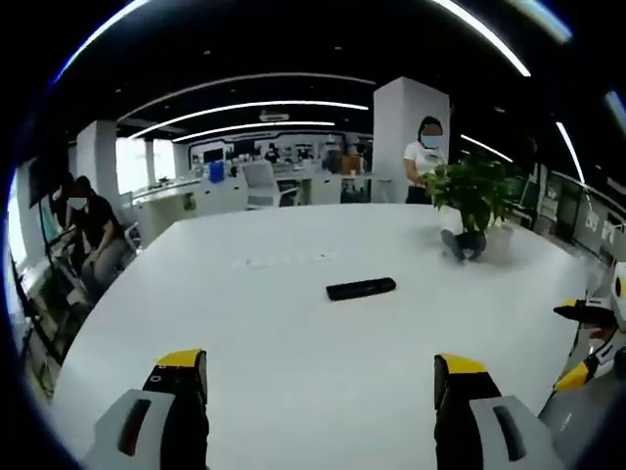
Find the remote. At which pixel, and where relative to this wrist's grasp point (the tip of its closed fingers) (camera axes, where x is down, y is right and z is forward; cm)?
(361, 288), offset (2.6, 7.9, 28.5)

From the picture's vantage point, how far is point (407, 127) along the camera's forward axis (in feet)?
7.63

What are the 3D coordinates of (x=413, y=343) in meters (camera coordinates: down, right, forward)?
(0.149, 0.145, 0.288)

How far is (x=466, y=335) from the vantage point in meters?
0.28

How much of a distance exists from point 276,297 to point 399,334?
24.4 centimetres

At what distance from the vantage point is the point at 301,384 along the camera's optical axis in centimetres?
23.2

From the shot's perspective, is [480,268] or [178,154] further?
[178,154]

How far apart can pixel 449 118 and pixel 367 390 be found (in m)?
3.57

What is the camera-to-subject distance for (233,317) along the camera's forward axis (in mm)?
341

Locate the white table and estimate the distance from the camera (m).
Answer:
(293, 333), 0.316 m

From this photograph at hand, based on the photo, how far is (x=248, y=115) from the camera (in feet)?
14.12

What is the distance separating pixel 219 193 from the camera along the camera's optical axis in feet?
7.16

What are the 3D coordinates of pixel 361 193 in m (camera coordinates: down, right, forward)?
(-0.959, 0.641, 3.357)

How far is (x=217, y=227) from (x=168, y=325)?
566mm

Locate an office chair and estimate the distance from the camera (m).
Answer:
(259, 185), 1.942 m

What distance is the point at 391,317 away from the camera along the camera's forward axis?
0.34 m

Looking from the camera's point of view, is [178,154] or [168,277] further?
[178,154]

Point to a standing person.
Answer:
[426,163]

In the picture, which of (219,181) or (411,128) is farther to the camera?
(219,181)

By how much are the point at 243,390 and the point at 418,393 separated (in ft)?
0.76

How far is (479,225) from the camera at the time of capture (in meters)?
0.53
